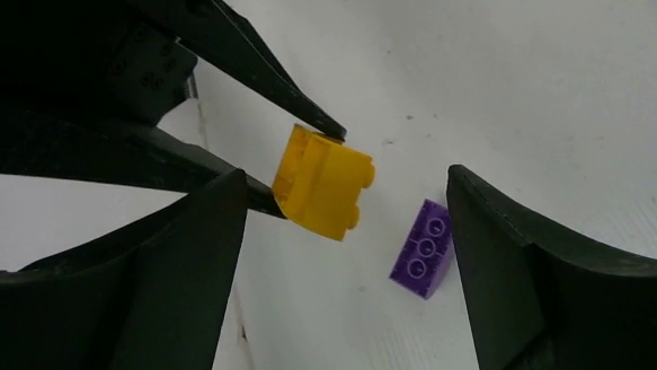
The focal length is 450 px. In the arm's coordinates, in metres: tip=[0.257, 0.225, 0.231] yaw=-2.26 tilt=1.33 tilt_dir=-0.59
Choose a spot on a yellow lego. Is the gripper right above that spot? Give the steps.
Yellow lego: pixel (321, 177)
Spot straight below the gripper: (359, 185)
Gap right in the picture ≈ -0.013 m
Gap up in the picture ≈ 0.003 m
Picture right, in the arm's axes = (cos(yaw), sin(yaw)) = (cos(-2.26), sin(-2.26)) = (-0.636, -0.772)
Picture up, in the arm's axes = (-sin(yaw), cos(yaw)) = (0.772, -0.636)
Move = gap right × picture right + gap up × picture up = -0.013 × (-0.636, -0.772) + 0.003 × (0.772, -0.636) = (0.011, 0.008) m
Target = tip + move = (0.257, 0.225) + (0.011, 0.008) = (0.268, 0.233) m
Length of the move = √(0.011² + 0.008²) = 0.014 m
Lined up (within 0.02 m)? 0.014 < 0.02, so yes
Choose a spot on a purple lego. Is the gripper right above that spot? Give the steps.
Purple lego: pixel (424, 260)
Spot straight below the gripper: (359, 185)
Gap right in the picture ≈ -0.029 m (measured in the arm's xy plane; from this camera angle, the point appears right of the landing spot)
Gap up in the picture ≈ -0.002 m
Picture right, in the arm's axes = (cos(yaw), sin(yaw)) = (cos(-2.26), sin(-2.26)) = (-0.636, -0.772)
Picture up, in the arm's axes = (-sin(yaw), cos(yaw)) = (0.772, -0.636)
Move = gap right × picture right + gap up × picture up = -0.029 × (-0.636, -0.772) + (-0.002) × (0.772, -0.636) = (0.017, 0.024) m
Target = tip + move = (0.257, 0.225) + (0.017, 0.024) = (0.274, 0.249) m
Length of the move = √(0.017² + 0.024²) = 0.029 m
Lined up (within 0.02 m)? 0.029 ≥ 0.02, so no
